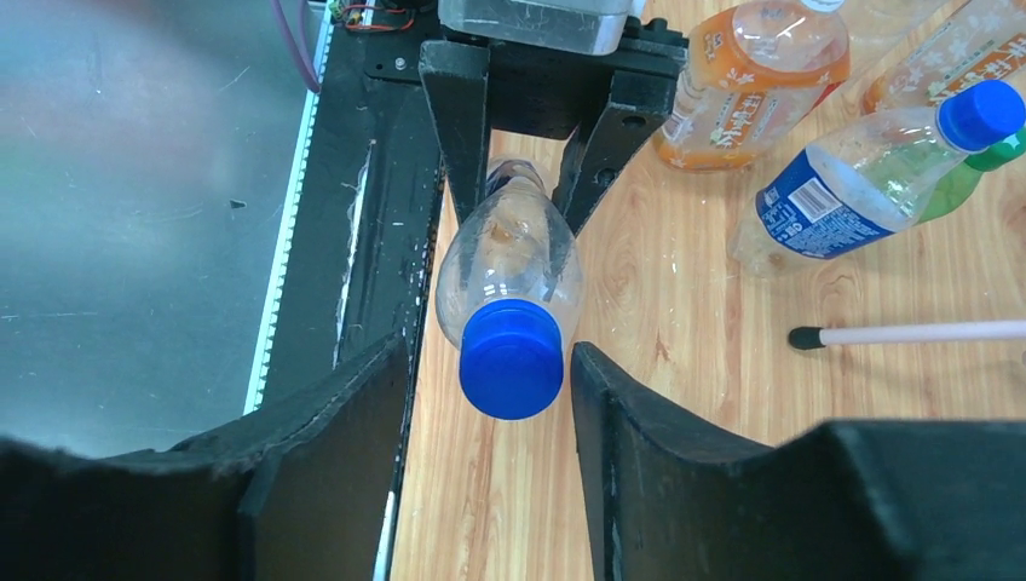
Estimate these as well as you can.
Edge to edge, the blue cap near (511, 354) spans 2.9 cm.
Comparing the blue cap near (511, 354) with the green bottle, the nearer to the camera is the blue cap.
